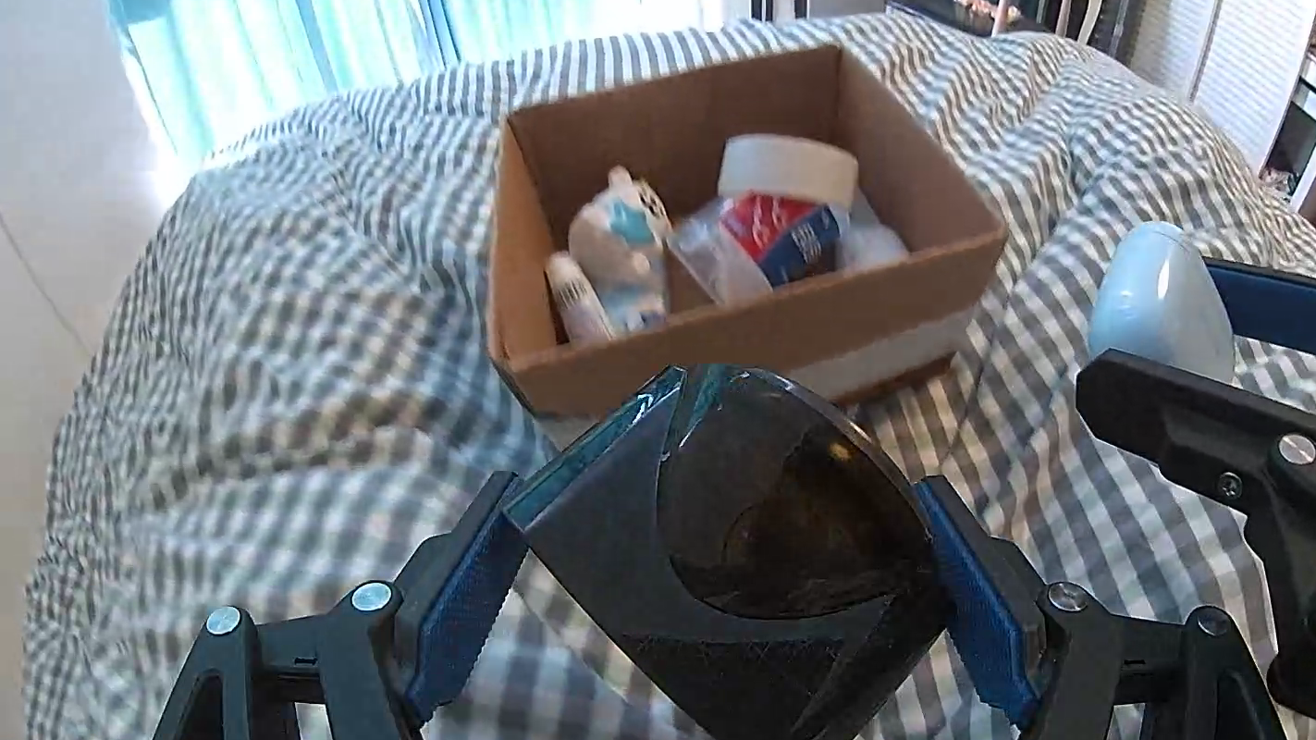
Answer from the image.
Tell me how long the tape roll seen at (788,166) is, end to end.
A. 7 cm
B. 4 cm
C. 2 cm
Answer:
A
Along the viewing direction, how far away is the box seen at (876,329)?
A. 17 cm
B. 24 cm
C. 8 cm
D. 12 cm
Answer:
B
